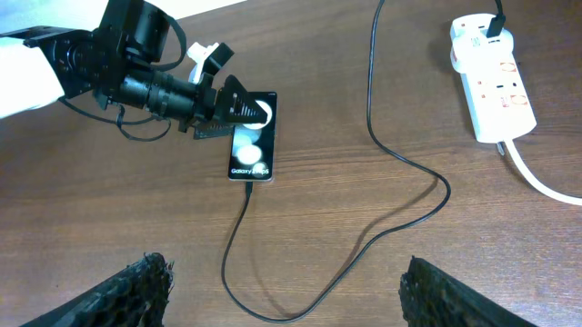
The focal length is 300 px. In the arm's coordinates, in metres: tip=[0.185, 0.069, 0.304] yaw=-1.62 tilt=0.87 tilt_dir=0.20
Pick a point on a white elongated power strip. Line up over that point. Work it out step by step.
White elongated power strip: pixel (482, 54)
Spot straight below the gripper: (356, 285)
Offset right in the picture ~ 0.194 m
Offset up in the picture ~ 0.291 m
Picture right, in the arm's axes = (cos(yaw), sin(yaw)) = (cos(-1.62), sin(-1.62)) = (-0.049, -0.999)
Picture up, in the arm's axes = (-sin(yaw), cos(yaw)) = (0.999, -0.049)
Move = offset right * picture right + offset up * picture up = 0.194 * (-0.049, -0.999) + 0.291 * (0.999, -0.049) = (0.281, -0.208) m
New position = tip + move = (0.185, 0.069) + (0.281, -0.208) = (0.466, -0.139) m
Length of the move = sqrt(0.281**2 + (-0.208)**2) = 0.350 m
Lined up before moving (within 0.02 m)? 0.350 >= 0.02, so no
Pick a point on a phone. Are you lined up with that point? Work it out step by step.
Phone: pixel (253, 136)
Spot straight below the gripper: (356, 285)
Offset right in the picture ~ -0.153 m
Offset up in the picture ~ 0.231 m
Picture right, in the arm's axes = (cos(yaw), sin(yaw)) = (cos(-1.62), sin(-1.62)) = (-0.049, -0.999)
Picture up, in the arm's axes = (-sin(yaw), cos(yaw)) = (0.999, -0.049)
Move = offset right * picture right + offset up * picture up = -0.153 * (-0.049, -0.999) + 0.231 * (0.999, -0.049) = (0.238, 0.142) m
New position = tip + move = (0.185, 0.069) + (0.238, 0.142) = (0.423, 0.211) m
Length of the move = sqrt(0.238**2 + 0.142**2) = 0.277 m
Lined up (within 0.02 m)? 0.277 >= 0.02, so no
